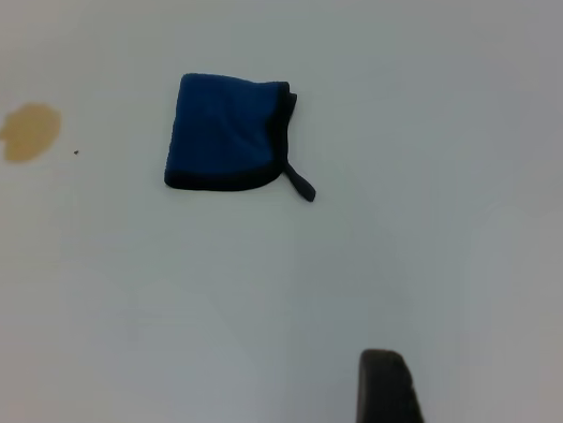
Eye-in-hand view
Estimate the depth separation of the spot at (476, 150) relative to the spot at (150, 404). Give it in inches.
5.2 inches.
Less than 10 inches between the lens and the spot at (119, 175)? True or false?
False.
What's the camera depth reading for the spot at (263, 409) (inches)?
18.2 inches.
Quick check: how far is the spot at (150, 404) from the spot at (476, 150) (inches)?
14.0 inches.
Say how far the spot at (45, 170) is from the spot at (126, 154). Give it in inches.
2.8 inches.
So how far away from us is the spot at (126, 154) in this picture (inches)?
23.0 inches.
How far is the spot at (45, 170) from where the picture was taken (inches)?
22.5 inches.
